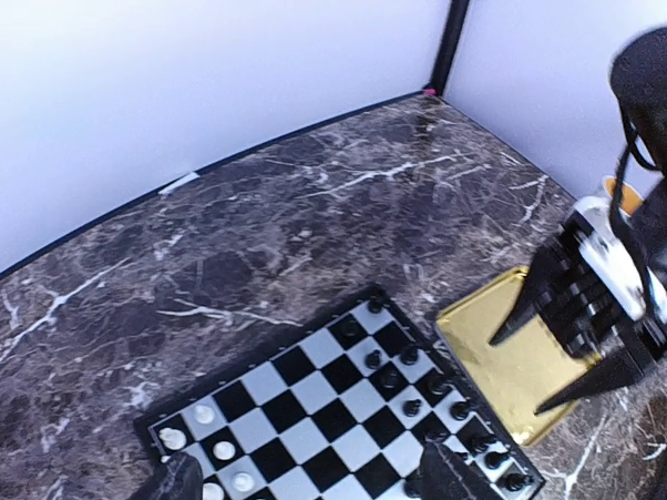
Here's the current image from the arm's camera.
Q1. How far left or right should I steer the arm to line up with the gold tray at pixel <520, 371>? Use cm.
A1. 23.3 to the right

Q2. Guess how far the board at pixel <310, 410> is from the lens. Use cm. Digits only.
A2. 31.9

Q3. How far should you strafe to line up with the black pawn at pixel <412, 407>? Use cm.
A3. 9.4 to the right

Q4. Please estimate how far the black pawn at pixel <412, 407> lies ahead of the gripper tips along its pointing axis. Use cm. Digits only.
A4. 17.4

Q5. how far forward must the claw go to be level with the gold tray
Use cm. Digits only.
A5. 22.1

